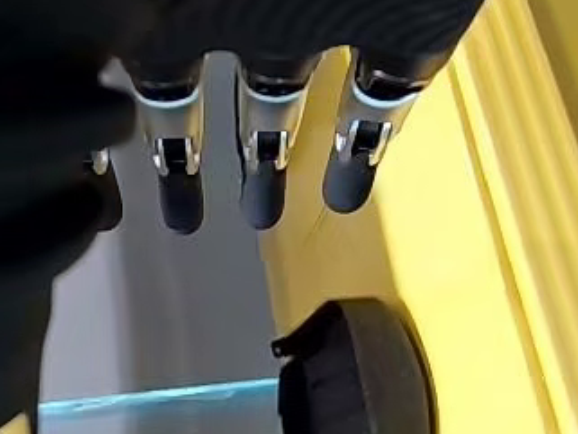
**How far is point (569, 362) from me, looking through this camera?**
26.5 cm.

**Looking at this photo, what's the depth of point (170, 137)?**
17.1 cm.

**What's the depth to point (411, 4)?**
9.3 cm.

